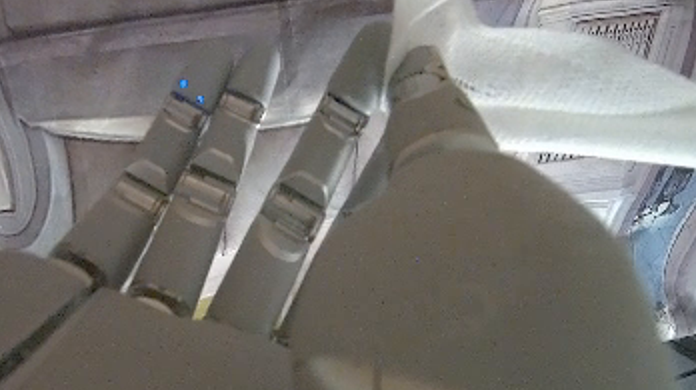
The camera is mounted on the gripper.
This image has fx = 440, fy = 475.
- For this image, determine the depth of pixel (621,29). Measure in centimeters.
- Roughly 69.4 centimeters.
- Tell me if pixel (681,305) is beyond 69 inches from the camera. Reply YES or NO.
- NO.
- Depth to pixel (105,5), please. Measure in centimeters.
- Roughly 40.7 centimeters.
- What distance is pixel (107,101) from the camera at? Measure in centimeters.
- Roughly 43.0 centimeters.
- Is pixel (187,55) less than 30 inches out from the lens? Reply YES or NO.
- YES.
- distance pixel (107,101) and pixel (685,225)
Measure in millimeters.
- Roughly 997 millimeters.
